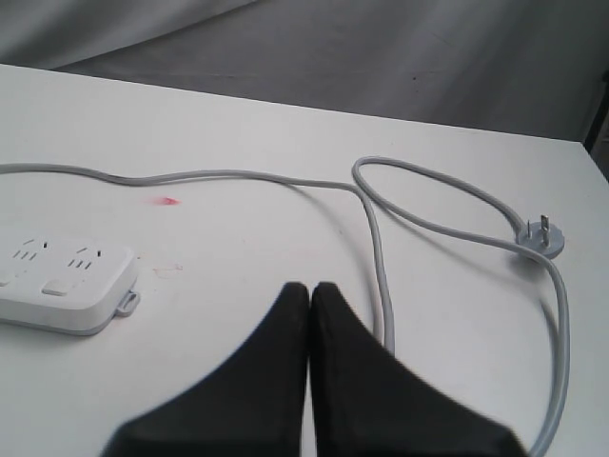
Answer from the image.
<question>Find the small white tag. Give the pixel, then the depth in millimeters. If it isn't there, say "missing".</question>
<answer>missing</answer>
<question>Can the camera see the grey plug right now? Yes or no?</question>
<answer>Yes.</answer>
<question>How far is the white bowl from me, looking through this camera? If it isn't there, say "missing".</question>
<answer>missing</answer>
